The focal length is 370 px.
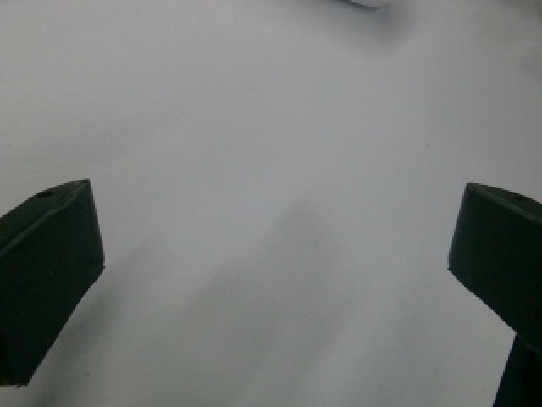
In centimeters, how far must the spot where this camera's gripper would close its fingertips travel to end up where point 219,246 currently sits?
3.0

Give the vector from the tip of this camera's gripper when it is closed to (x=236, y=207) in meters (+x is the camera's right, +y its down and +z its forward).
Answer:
(-0.012, 0.006, 0.027)

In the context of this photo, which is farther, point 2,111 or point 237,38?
point 237,38

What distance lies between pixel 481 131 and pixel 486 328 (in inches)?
4.76

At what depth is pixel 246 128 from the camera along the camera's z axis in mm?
158

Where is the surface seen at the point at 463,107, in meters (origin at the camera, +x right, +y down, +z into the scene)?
(0.114, -0.057, 0.224)

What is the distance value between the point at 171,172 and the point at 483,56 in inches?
9.83

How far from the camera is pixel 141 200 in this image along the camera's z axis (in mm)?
124

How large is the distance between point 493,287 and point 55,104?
0.151 meters

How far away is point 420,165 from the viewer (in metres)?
0.182

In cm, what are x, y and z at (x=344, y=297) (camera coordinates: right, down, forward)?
(2.5, 3.3, 13.0)

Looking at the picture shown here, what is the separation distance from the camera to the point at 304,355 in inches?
4.50

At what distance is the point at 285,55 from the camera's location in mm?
195

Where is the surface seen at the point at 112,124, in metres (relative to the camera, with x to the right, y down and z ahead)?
(-0.061, -0.030, 0.137)

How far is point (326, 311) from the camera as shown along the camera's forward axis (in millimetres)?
125

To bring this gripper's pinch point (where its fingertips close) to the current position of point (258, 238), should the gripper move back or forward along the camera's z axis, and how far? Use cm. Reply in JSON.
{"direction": "forward", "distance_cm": 2.3}

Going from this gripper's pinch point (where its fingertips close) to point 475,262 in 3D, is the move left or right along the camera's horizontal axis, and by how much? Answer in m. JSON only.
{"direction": "right", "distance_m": 0.048}

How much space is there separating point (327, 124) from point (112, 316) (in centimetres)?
12.4

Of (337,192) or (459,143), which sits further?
(459,143)

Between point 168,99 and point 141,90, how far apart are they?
0.012m

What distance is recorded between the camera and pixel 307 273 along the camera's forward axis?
130mm

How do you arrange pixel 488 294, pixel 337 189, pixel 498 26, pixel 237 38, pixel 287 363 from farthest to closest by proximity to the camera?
pixel 498 26
pixel 237 38
pixel 337 189
pixel 287 363
pixel 488 294

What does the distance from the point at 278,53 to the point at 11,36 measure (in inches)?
4.80

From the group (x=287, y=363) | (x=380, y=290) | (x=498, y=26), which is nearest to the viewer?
(x=287, y=363)

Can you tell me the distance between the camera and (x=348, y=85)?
0.198 m

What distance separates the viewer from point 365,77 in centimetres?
20.8

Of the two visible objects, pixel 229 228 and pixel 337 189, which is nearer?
pixel 229 228
